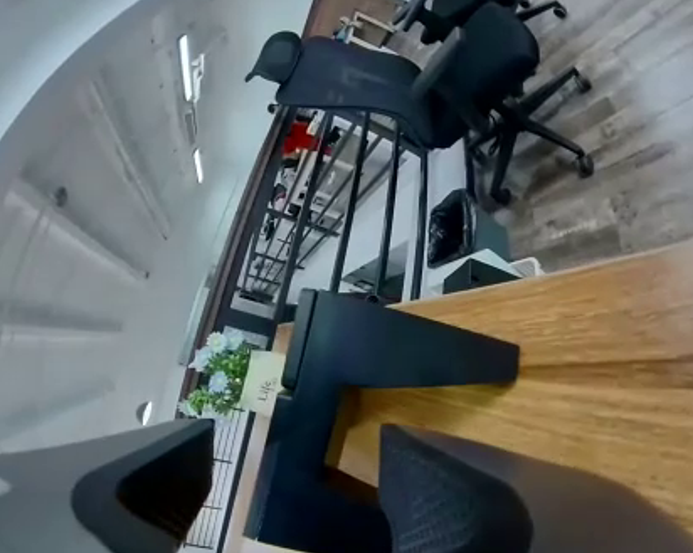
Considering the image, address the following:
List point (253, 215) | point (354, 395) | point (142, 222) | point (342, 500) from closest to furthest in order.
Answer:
point (342, 500) < point (354, 395) < point (253, 215) < point (142, 222)

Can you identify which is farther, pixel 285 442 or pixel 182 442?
pixel 285 442

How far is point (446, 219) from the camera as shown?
100.1 cm

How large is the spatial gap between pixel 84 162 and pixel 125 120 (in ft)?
2.644

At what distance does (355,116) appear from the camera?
1360 millimetres

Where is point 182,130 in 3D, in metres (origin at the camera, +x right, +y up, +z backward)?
(-2.720, 2.665, -3.589)

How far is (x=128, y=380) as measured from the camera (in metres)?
4.008

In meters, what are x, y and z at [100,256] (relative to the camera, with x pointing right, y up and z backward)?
(-3.730, 0.417, -2.811)

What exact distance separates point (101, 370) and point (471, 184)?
21.173 feet

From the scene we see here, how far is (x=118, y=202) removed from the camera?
117.78 inches

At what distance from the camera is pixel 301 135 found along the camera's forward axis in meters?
1.527

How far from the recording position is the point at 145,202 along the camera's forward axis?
11.771 feet

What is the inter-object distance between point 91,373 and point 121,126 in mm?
4431

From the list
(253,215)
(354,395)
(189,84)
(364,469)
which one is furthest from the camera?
(189,84)

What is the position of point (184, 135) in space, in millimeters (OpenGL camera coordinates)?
(-2755, 2627, -3698)

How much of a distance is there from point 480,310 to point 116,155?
13.911 ft

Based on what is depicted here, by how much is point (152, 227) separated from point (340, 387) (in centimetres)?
594.4

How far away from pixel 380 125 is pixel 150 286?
5.505m

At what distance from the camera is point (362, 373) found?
0.339ft

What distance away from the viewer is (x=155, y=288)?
454.9 centimetres

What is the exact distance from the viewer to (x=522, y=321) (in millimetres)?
121

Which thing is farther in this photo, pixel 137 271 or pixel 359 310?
pixel 137 271

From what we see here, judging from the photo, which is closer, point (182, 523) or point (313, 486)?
point (182, 523)
